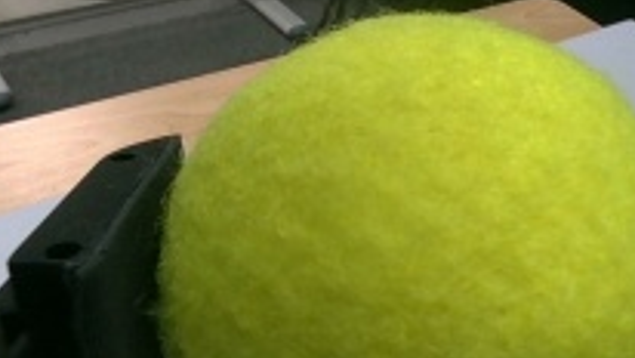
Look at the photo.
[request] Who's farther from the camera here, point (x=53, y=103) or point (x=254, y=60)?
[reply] point (x=254, y=60)
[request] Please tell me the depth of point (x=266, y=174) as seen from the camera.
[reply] roughly 0.2 feet
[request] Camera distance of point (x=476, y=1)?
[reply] roughly 5.7 feet
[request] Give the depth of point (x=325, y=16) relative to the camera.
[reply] roughly 6.8 feet
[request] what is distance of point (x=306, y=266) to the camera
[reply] roughly 0.2 feet
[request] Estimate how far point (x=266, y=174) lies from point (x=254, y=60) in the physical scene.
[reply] roughly 6.0 feet
